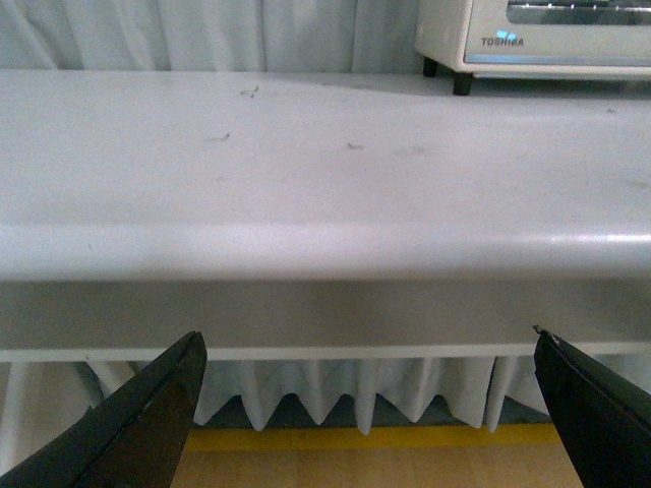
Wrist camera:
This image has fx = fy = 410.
1. Left or right of the claw is the oven located at 442,31?
right
2. Tell me whether the jaws would still fall short of the oven located at 442,31 once pushed 8 inches along their axis.
yes
3. What's the tool-frame vertical offset between the gripper's line and the oven located at 442,31 (inches)?
up: 2.2
